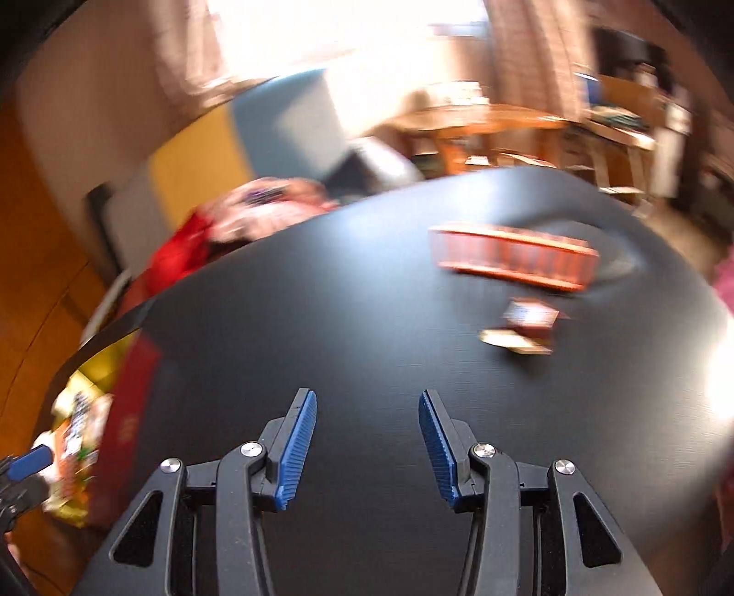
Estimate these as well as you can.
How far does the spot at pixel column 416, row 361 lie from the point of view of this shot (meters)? 0.219
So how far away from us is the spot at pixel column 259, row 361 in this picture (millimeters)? 269
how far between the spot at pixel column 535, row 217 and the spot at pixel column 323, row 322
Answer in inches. 11.8
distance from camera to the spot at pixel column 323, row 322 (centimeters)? 27.9
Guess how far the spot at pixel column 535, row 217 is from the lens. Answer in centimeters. 30.5
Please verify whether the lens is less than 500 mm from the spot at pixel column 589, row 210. Yep.
